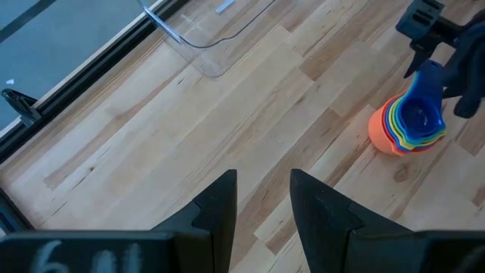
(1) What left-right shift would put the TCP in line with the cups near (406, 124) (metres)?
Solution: Right: 0.204 metres.
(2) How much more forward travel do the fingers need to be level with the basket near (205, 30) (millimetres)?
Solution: 382 millimetres.
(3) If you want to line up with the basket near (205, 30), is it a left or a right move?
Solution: Left.
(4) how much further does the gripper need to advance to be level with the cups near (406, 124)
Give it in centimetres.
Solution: 21.4 centimetres.
